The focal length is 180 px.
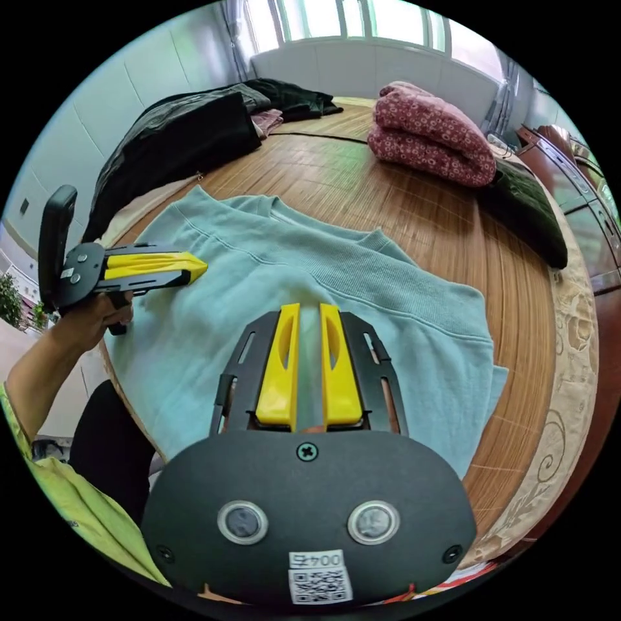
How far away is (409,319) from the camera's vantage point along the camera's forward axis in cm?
19.2

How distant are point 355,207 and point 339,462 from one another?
1.148ft

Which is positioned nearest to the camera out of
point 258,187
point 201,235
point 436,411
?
point 436,411

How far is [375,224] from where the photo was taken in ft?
0.884

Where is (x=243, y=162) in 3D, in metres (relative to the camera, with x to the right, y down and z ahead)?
(-0.198, -0.457, 0.392)

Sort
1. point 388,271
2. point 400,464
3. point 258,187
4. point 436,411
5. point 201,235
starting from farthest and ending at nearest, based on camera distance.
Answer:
point 258,187 → point 201,235 → point 388,271 → point 436,411 → point 400,464

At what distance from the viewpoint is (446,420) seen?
14.8cm

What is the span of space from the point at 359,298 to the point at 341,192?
241 mm

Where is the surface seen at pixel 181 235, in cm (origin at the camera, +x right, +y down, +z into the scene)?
(-25.8, -16.3, 28.2)

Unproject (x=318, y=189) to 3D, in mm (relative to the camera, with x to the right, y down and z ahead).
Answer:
(17, -256, 310)

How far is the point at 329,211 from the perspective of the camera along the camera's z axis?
0.286 meters

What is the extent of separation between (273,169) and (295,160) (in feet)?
0.215

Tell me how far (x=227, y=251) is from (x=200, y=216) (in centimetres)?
16.2

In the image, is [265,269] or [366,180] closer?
[265,269]

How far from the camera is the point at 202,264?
22.0 centimetres

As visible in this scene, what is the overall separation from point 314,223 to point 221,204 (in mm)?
205

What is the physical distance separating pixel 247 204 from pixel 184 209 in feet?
0.525

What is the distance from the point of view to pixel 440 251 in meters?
0.244

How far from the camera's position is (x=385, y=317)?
0.661 feet

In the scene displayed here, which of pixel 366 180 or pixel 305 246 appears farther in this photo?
pixel 366 180

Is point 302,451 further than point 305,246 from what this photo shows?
No

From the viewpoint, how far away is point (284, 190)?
0.318 m

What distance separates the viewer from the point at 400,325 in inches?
7.58
